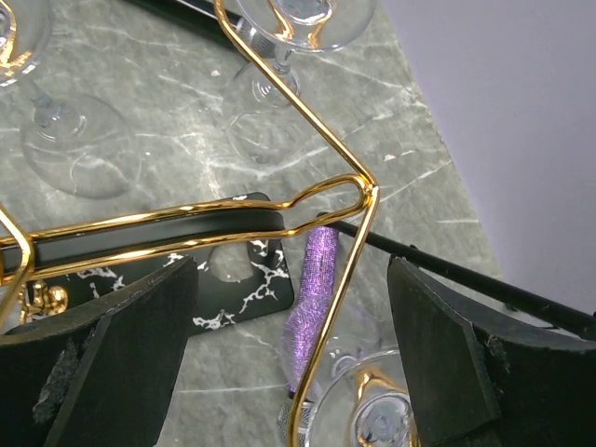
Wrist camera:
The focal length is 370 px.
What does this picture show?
Two dark gripper fingers reach over a grey marble-patterned surface with clear stemmed glasses, a shiny gold wire frame, a black panel with white marbling and a glittery purple object.
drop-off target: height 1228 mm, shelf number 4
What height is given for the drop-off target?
1228 mm
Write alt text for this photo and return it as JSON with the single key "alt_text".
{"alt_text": "Close view of clear stemmed glasses and a gold wire frame on a grey marbled surface, with a sparkly purple item and black gripper fingers."}
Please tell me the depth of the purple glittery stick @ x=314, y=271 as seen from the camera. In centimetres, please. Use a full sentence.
Seen from the camera, the purple glittery stick @ x=314, y=271 lies at a depth of 41.9 centimeters.
